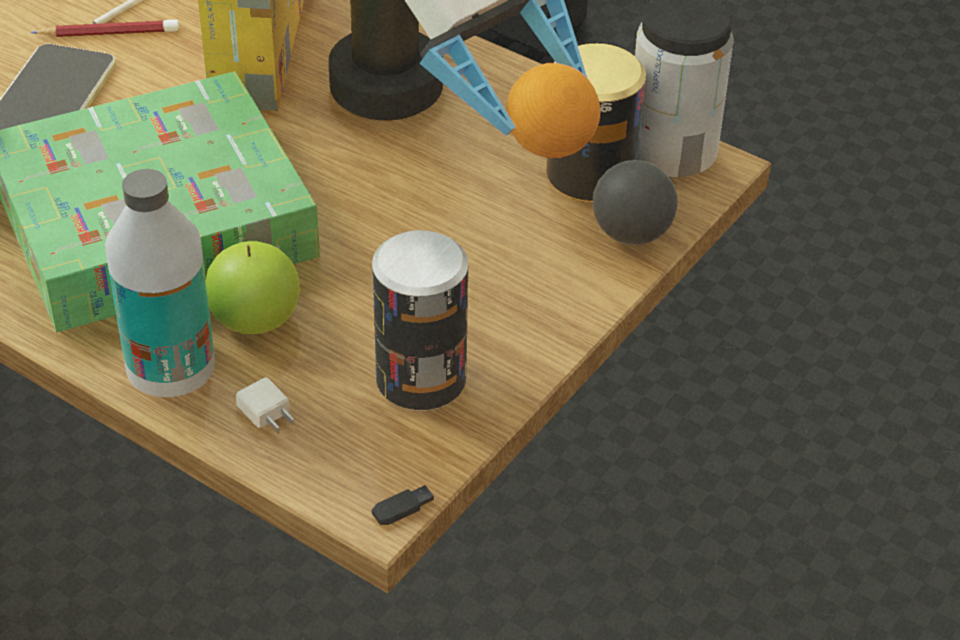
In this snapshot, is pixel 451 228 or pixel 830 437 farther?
pixel 830 437

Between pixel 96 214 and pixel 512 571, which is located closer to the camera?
pixel 96 214

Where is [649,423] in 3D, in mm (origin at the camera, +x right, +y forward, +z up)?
(231, 2460, -141)

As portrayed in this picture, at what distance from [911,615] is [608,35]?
126.0cm

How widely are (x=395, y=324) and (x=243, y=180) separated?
0.753 ft

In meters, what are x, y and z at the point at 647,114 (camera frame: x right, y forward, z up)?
(0.135, 1.456, 0.166)

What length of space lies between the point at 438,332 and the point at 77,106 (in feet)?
1.54

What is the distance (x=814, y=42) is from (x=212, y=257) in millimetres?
1949

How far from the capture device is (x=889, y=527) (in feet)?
7.67

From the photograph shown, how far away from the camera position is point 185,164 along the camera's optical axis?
1411mm

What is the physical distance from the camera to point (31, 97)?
1.54 m

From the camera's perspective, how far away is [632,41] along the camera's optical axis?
3.10 meters

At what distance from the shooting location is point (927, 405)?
2494 mm

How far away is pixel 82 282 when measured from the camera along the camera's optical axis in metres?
1.33

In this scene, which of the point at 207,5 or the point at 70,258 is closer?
the point at 70,258

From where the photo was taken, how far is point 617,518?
2.34 m

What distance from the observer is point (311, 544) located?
1243mm
